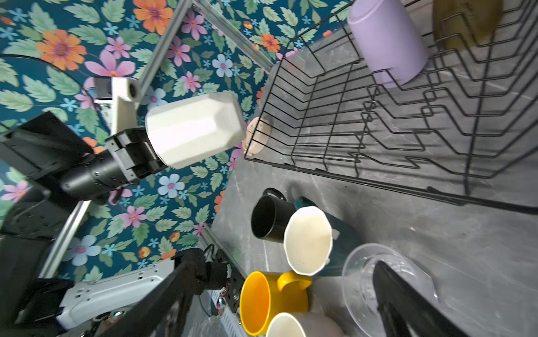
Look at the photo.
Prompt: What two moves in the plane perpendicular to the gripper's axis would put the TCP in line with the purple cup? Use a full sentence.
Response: The alignment correction needed for the purple cup in the tool frame is 16.8 centimetres to the right and 10.3 centimetres up.

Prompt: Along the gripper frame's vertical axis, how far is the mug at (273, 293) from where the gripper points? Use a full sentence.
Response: For the arm to point straight at the mug at (273, 293), its up/down shift in the gripper's own frame is 21.0 centimetres down.

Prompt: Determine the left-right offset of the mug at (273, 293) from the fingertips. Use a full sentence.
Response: For the fingers to line up with the mug at (273, 293), the hand should shift 1.0 centimetres to the left.

